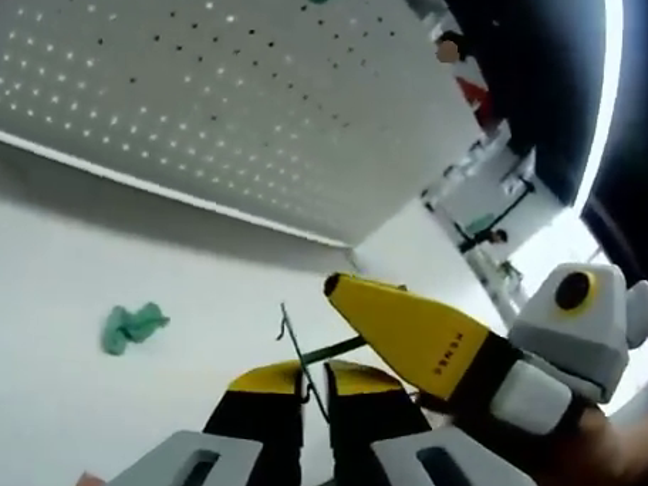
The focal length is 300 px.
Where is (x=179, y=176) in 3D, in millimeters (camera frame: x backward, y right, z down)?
(-343, -181, -81)

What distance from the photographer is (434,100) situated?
15.56 inches

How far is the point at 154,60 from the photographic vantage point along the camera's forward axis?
8.50 inches

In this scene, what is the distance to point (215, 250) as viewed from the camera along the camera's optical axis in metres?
0.367

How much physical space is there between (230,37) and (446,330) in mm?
296

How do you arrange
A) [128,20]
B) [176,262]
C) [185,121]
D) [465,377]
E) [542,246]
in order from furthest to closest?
1. [542,246]
2. [176,262]
3. [185,121]
4. [128,20]
5. [465,377]

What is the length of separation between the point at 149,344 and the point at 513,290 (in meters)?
3.877

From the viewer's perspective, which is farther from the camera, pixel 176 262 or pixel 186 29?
pixel 176 262

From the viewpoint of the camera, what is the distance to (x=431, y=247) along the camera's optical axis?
1.296 meters

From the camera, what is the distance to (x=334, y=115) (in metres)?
0.359

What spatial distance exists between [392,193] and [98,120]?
489 mm

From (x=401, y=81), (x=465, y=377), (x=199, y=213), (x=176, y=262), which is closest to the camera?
(x=465, y=377)

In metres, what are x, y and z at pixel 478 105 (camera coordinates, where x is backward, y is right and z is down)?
(-3.394, 2.111, -1.798)

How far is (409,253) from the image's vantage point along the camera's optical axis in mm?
985

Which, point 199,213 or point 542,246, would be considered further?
point 542,246

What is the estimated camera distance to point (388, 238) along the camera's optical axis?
91.6 cm

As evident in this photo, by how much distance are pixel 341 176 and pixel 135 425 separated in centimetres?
41.9

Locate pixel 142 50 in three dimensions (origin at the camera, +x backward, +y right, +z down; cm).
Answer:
(-20.2, -17.0, -17.7)

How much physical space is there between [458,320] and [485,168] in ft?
17.119

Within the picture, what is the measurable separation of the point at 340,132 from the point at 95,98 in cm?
30.6

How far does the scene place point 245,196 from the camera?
1.365 ft

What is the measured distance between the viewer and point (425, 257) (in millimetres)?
1106

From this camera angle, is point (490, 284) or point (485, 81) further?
point (485, 81)
